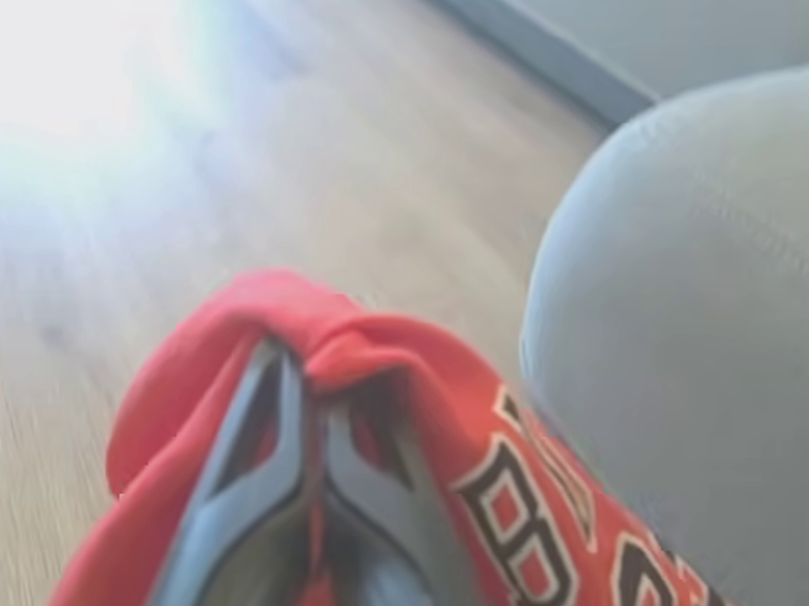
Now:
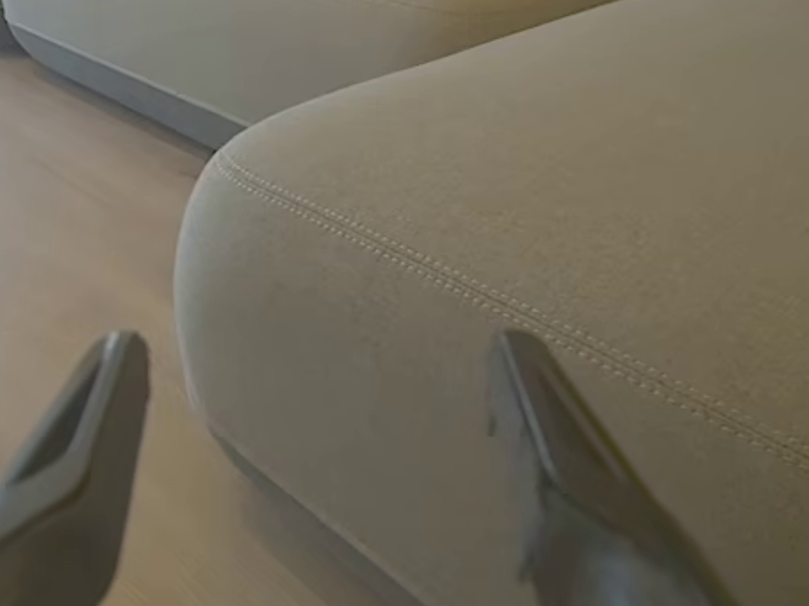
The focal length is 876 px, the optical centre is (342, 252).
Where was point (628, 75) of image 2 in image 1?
out of view
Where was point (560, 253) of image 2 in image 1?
out of view
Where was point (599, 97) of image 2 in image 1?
out of view
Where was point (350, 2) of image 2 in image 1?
out of view
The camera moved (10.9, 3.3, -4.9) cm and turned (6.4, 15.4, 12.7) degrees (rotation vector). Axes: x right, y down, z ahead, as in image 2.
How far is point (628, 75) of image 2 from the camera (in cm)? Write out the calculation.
In image 1: out of view, so can't triangulate
Depth by eye ≈ 64.5 cm
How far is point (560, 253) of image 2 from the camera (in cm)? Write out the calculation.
In image 1: out of view, so can't triangulate
Depth by eye ≈ 46.9 cm
